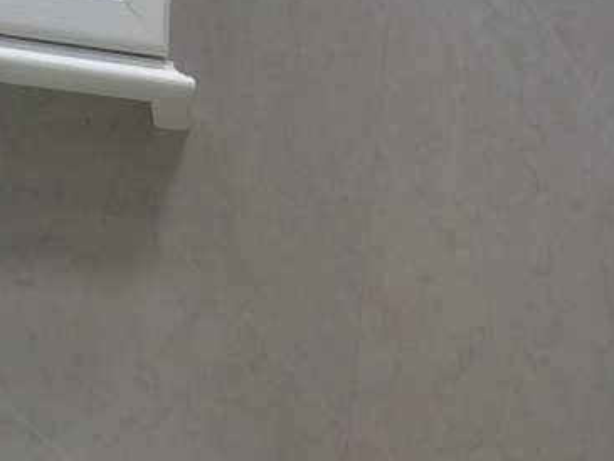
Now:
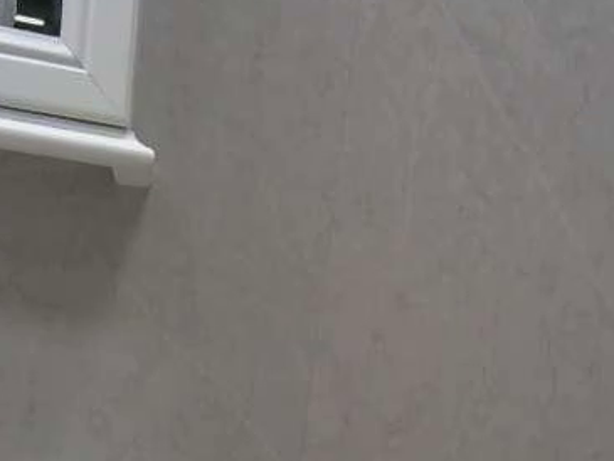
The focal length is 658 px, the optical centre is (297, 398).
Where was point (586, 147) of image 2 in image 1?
out of view
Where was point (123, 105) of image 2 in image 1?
[161, 33]
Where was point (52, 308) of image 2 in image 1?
[95, 259]
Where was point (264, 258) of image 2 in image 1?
[308, 199]
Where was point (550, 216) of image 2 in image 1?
[606, 144]
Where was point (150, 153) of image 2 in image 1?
[190, 83]
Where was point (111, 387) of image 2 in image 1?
[157, 339]
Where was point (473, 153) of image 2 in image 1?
[522, 80]
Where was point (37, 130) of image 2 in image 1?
[75, 62]
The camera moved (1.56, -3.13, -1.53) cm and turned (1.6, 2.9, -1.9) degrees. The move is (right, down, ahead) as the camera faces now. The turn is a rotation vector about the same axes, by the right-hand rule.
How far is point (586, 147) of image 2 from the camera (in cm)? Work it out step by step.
In image 1: out of view, so can't triangulate
Depth ≈ 63.0 cm
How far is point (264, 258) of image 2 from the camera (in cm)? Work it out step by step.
In image 1: (308, 199)
Lens distortion: small
With the camera's turn undone = (308, 199) rotated by (-1.6, -2.9, 1.9) degrees = (281, 219)
Shift in y = 219 - 258 = -39 px
Pixels from centre = 219 - 398 = -179 px
Depth = (focal length · move down - pixels from centre · move ahead) / shift = (658 · (-3.13) - (-179) · (-1.53)) / (-39) = (-2059.54 - 273.87) / (-39) = -2333.41 / (-39) = 59.8 cm
